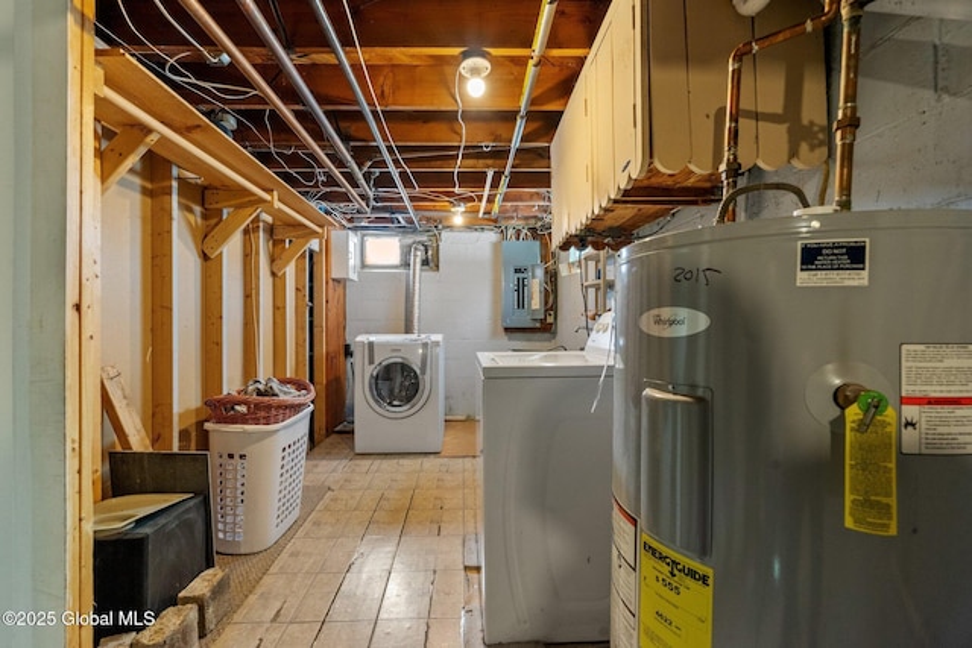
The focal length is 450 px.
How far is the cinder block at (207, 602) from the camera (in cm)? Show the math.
Opposite edges: (178, 603), (228, 573)
True span ~ 21.7 cm
Span in pixels = sqrt((228 - 178)**2 + (603 - 573)**2) = 58 px
Distance = focal length * true span / span in pixels = 450 * 21.7 / 58 = 168.4 cm
